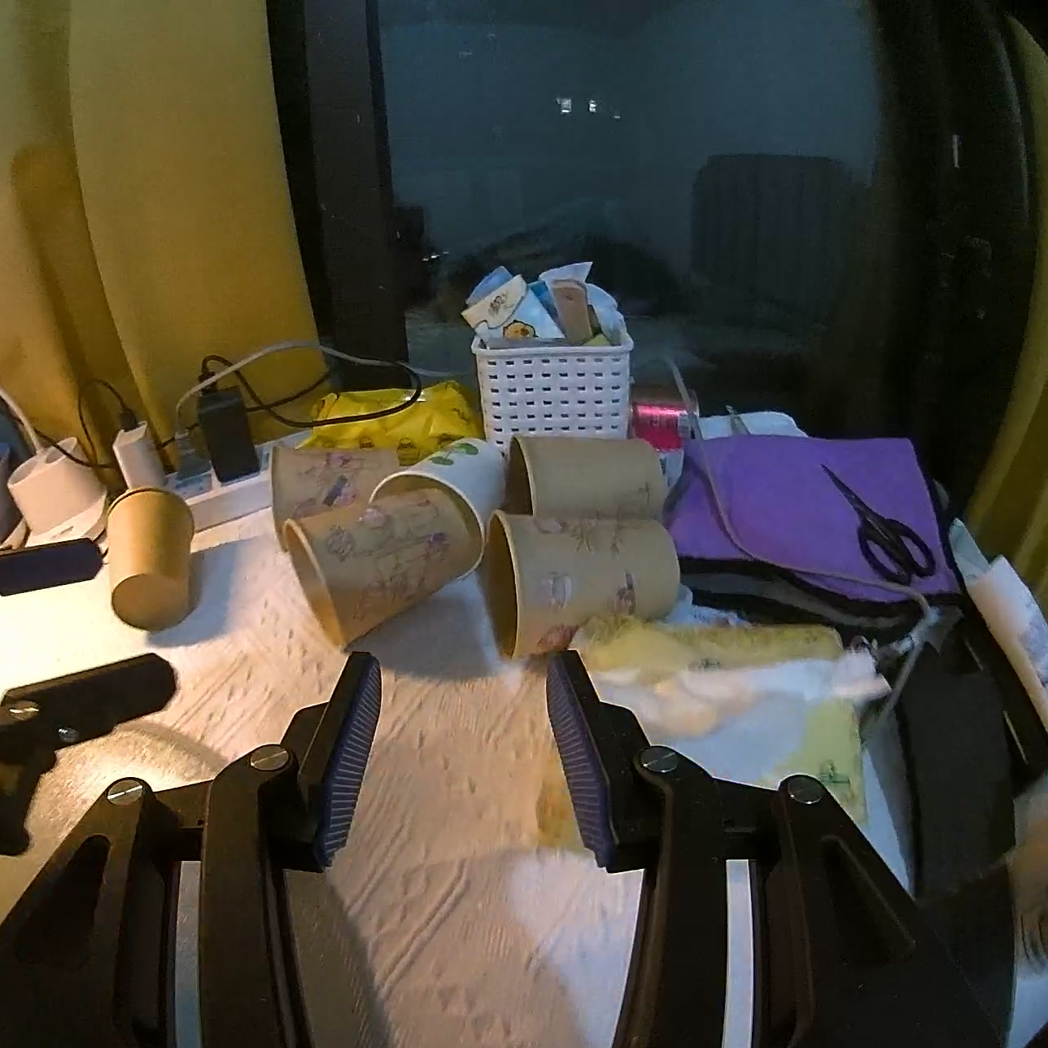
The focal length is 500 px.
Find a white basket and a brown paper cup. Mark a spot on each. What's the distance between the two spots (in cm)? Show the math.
White basket: pixel (548, 387), depth ~ 30.5 cm
Brown paper cup: pixel (363, 563), depth ~ 23.3 cm
Difference across the image ~ 14.7 cm
Depth difference = 30.5 - 23.3 = 7.2 cm
Distance = sqrt(difference across the image**2 + depth difference**2) = sqrt(14.7**2 + 7.2**2) = 16.4 cm
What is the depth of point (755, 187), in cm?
41.1
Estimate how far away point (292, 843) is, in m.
0.063
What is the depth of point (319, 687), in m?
0.243
